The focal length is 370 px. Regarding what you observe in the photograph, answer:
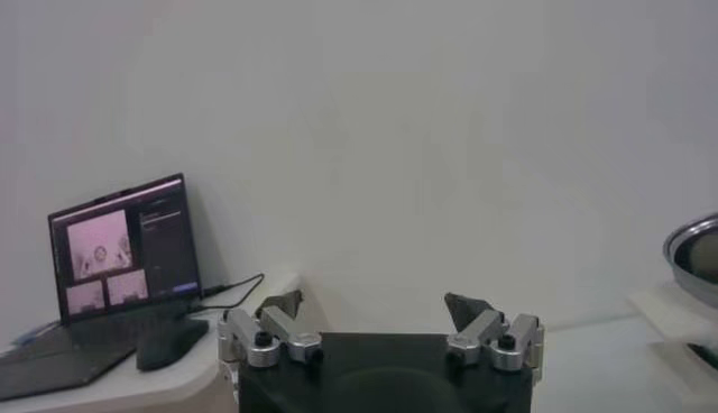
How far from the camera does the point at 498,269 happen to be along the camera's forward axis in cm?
66.2

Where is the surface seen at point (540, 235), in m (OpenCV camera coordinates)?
(0.313, 0.047, 0.641)

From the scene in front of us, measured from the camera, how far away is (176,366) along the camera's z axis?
1.491 feet

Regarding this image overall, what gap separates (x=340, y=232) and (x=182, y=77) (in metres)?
0.442

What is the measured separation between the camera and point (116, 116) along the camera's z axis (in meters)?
0.773

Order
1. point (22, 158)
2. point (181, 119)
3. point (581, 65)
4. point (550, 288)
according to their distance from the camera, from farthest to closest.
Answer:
point (22, 158) > point (181, 119) > point (550, 288) > point (581, 65)

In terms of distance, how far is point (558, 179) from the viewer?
0.623 meters

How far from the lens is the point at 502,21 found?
1.993ft

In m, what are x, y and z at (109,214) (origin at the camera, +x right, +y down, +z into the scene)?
(-0.537, 0.014, 0.781)

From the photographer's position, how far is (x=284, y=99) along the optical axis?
697 mm

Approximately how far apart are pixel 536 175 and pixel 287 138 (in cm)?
45.4

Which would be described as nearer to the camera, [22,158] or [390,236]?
[390,236]

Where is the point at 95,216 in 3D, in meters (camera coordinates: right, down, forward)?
(-0.573, 0.017, 0.790)

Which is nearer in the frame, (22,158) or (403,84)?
(403,84)

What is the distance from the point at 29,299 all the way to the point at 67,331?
257 mm

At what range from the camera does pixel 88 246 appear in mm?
793

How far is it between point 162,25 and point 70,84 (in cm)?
25.7

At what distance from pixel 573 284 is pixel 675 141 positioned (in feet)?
0.912

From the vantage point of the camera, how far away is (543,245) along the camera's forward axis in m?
0.642

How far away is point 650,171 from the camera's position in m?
0.595

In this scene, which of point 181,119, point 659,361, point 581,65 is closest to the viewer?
point 659,361

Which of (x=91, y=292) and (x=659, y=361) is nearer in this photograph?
(x=659, y=361)

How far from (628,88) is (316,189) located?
0.551 meters
